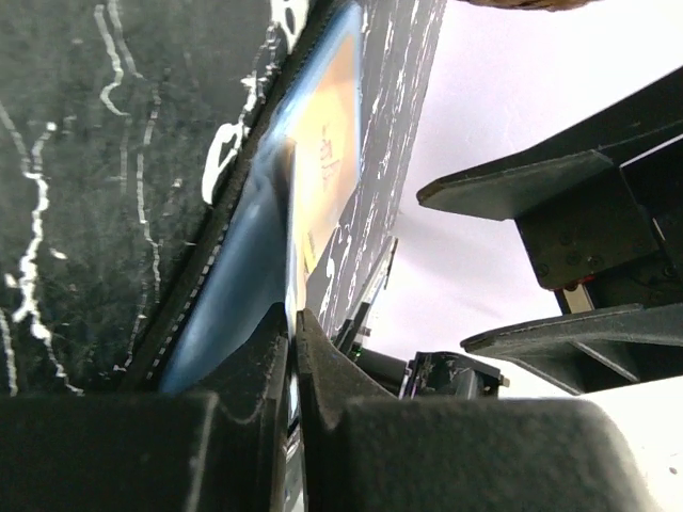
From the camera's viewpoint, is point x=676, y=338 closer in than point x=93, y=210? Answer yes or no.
no
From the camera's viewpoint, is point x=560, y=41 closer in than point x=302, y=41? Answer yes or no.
no
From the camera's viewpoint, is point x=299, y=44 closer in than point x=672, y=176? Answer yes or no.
yes
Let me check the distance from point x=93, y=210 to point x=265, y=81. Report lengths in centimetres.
6.8cm
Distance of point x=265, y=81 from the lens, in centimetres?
12.4cm
